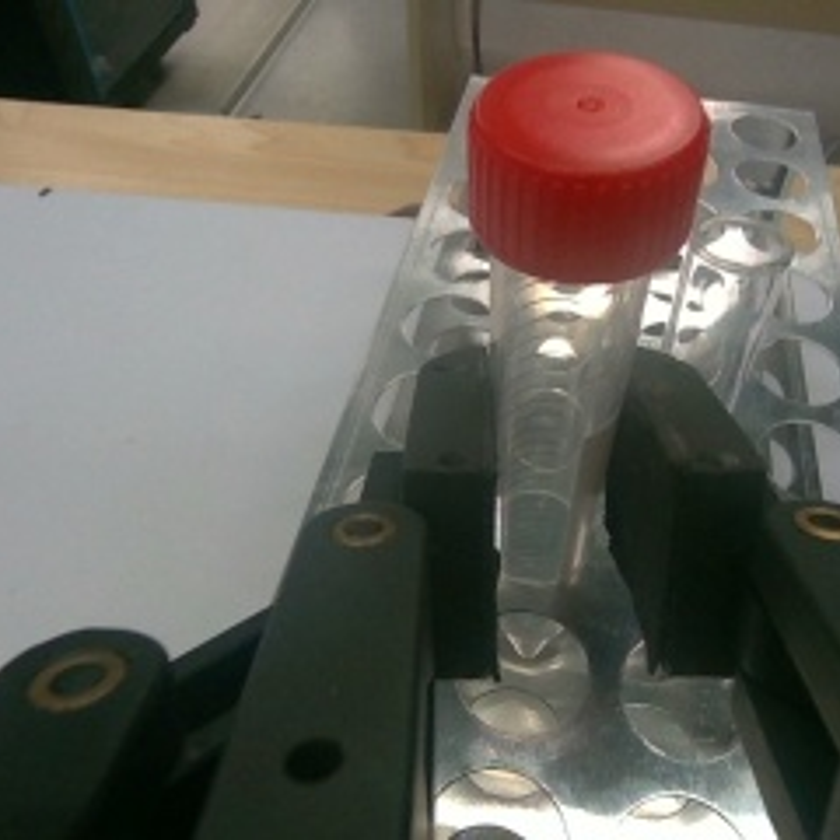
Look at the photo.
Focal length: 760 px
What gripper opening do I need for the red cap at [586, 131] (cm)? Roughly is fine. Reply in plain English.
2 centimetres
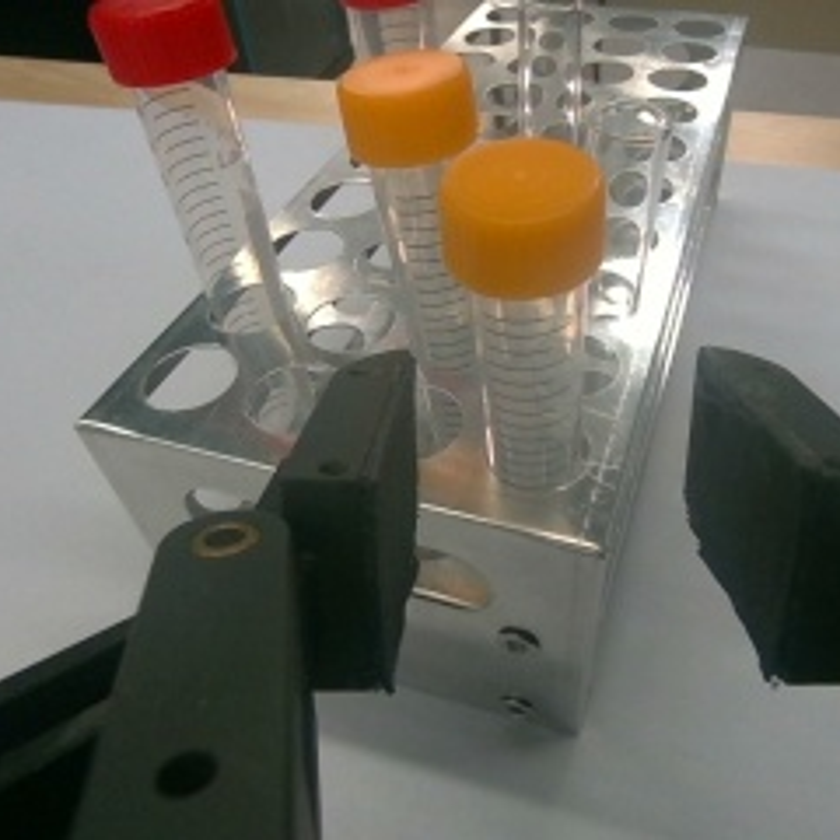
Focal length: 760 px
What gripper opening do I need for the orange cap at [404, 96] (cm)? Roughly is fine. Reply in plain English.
2 centimetres
